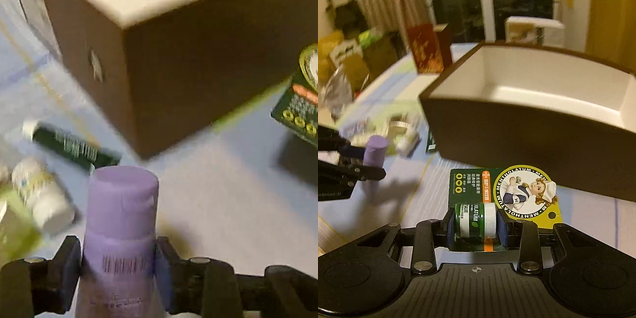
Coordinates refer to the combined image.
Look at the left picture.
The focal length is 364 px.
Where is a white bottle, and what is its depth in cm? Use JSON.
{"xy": [44, 194], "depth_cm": 22.7}
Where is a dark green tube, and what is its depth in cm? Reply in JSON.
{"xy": [73, 145], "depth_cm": 26.6}
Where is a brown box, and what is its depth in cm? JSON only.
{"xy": [224, 75], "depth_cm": 23.3}
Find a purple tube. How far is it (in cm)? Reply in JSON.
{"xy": [120, 235], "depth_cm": 12.9}
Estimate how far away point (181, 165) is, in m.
0.255
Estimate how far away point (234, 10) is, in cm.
19.3
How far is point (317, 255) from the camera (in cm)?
20.2
